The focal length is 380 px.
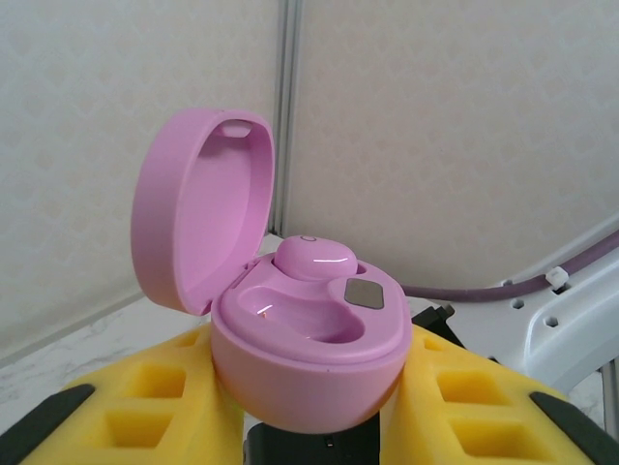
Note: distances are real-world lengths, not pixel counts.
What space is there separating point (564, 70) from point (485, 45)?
126mm

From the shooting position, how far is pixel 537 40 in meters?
0.58

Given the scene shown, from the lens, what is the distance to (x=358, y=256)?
2.991 feet

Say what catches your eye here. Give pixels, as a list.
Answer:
- open pink oval case [309,339]

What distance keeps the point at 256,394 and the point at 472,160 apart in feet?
2.34

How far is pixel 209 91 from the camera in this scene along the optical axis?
0.69 m

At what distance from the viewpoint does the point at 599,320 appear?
186 millimetres

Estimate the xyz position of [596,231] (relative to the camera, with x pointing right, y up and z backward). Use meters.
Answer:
(0.159, 0.001, -0.206)

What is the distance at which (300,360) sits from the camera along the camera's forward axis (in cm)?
6.9

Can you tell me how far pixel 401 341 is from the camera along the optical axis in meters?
0.08

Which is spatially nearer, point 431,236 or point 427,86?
point 427,86

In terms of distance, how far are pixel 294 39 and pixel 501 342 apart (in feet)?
2.56

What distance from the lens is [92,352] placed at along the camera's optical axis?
0.55m

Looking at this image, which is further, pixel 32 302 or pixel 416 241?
pixel 416 241

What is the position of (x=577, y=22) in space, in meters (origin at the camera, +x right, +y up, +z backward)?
(0.396, 0.305, -0.548)

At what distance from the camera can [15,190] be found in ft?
1.59

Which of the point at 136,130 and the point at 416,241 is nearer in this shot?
the point at 136,130

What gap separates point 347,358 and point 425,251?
0.78 metres
